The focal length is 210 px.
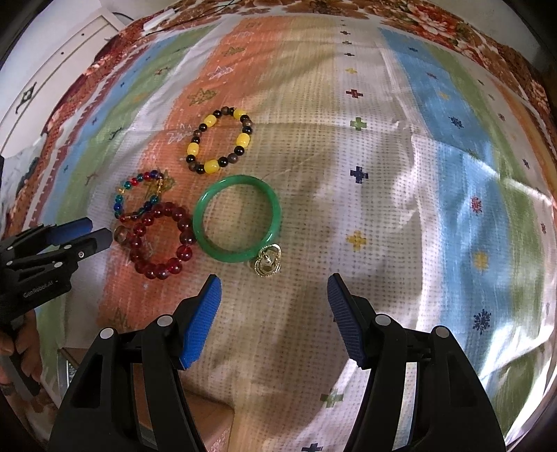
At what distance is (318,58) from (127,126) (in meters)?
0.292

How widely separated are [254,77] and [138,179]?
18.9cm

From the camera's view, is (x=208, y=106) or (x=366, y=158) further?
(x=208, y=106)

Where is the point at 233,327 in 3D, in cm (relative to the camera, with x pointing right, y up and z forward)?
(-3.2, -7.2, 14.1)

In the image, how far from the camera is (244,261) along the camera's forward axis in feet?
0.513

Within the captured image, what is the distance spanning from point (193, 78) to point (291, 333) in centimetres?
34.8

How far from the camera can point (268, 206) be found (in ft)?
0.556

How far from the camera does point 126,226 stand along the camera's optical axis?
0.177 m

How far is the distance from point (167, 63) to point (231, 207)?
1.225 feet

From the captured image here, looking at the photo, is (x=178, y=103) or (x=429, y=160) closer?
(x=429, y=160)

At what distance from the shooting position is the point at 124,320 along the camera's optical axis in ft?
0.485

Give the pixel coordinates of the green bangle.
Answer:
(237,218)

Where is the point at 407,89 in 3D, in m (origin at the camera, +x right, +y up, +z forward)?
(0.169, 0.181, 0.196)

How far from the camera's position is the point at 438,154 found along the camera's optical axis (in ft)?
0.519

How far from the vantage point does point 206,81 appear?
24.0 centimetres

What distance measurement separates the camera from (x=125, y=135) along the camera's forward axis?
0.224 m

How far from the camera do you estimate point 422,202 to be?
151 mm

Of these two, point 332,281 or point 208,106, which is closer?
point 332,281
